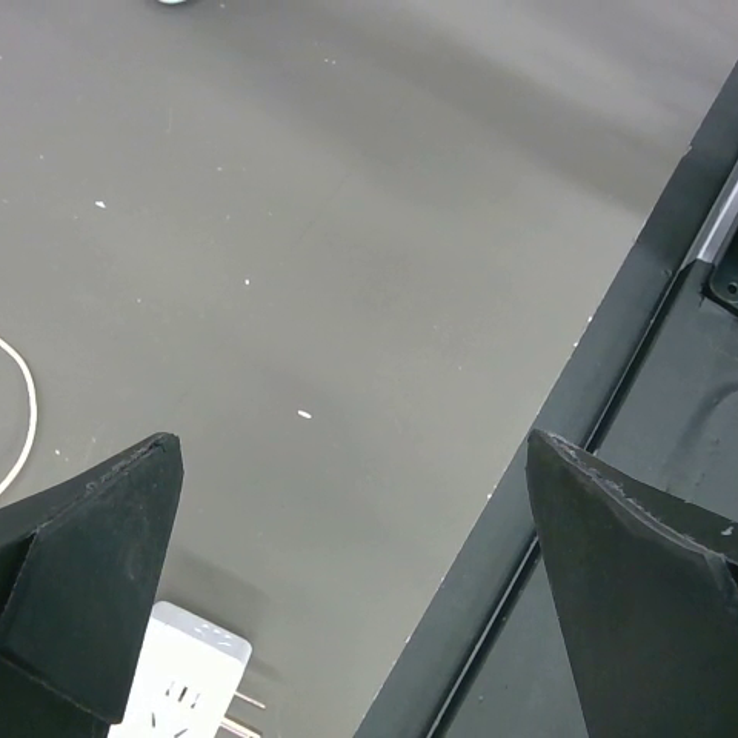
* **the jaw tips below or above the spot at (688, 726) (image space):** Above
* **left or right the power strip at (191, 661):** Left
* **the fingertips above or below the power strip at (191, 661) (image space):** Above
